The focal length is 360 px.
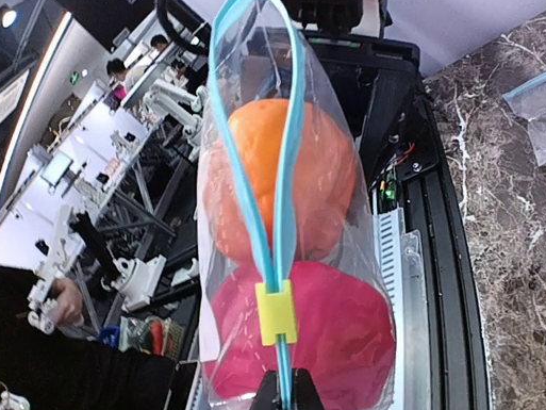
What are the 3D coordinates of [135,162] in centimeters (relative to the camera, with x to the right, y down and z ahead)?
(-143.5, -43.9, 361.4)

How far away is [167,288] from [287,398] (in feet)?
2.789

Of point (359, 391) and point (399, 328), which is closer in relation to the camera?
point (359, 391)

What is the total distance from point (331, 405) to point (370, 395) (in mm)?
14

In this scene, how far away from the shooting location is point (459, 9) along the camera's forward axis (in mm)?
565

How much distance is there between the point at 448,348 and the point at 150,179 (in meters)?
3.850

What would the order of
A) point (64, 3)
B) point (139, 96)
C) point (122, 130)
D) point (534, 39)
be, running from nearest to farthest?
point (534, 39)
point (64, 3)
point (139, 96)
point (122, 130)

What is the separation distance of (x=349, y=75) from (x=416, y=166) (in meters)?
0.369

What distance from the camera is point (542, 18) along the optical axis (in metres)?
0.473

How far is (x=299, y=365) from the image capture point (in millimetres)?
96

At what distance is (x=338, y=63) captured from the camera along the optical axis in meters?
0.177

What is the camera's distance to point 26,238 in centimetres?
283.5

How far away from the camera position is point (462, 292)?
13.88 inches

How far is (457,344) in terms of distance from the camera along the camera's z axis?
319mm

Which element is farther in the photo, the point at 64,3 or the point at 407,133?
the point at 64,3

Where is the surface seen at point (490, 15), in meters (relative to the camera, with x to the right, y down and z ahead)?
(0.419, -0.368, 0.554)

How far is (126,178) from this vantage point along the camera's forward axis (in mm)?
3624

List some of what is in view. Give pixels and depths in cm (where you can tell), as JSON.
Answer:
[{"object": "light blue zipper", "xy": [283, 187]}, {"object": "yellow slider", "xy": [277, 312], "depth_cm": 8.5}]
